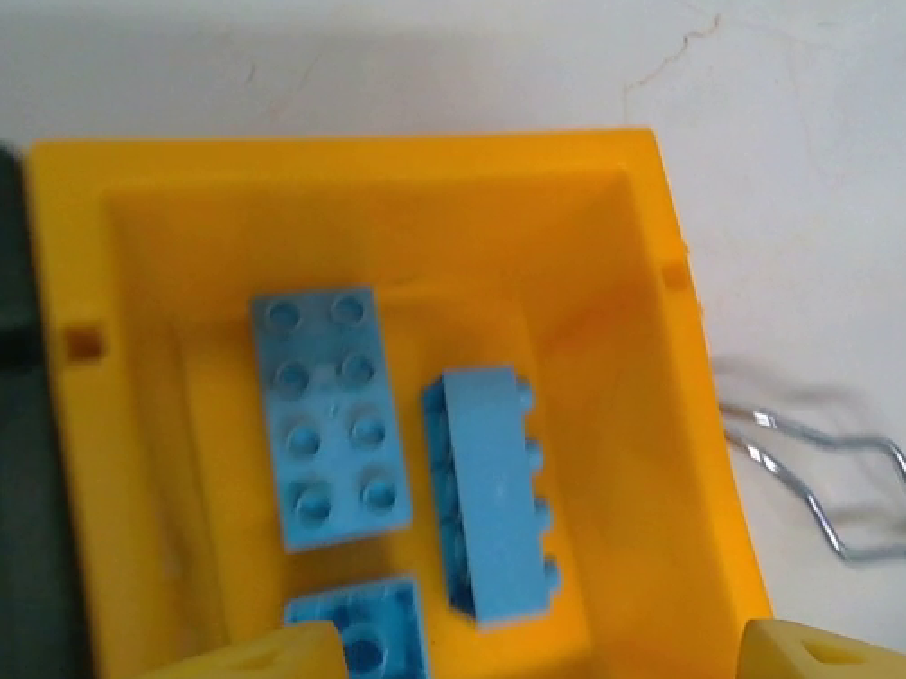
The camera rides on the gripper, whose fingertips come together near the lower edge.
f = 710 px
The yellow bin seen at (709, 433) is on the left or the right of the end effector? Right.
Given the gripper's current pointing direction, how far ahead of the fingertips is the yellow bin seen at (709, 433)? ~62 millimetres.
